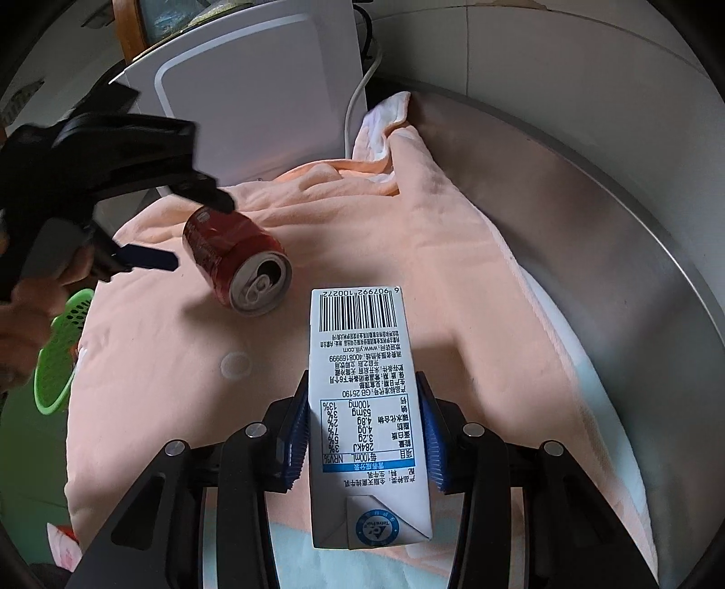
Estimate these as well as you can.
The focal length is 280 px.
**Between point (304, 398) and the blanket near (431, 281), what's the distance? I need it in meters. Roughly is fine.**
0.14 metres

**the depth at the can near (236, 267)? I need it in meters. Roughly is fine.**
0.16 metres

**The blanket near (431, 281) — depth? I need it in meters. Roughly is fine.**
0.20 metres

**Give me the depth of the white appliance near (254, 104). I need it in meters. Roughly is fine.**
0.23 metres

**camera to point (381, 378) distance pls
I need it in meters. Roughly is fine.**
0.10 metres

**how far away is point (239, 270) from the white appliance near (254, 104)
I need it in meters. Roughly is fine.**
0.21 metres

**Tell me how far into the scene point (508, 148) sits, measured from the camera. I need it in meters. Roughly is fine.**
0.16 metres

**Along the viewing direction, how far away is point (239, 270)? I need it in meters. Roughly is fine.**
0.16 metres

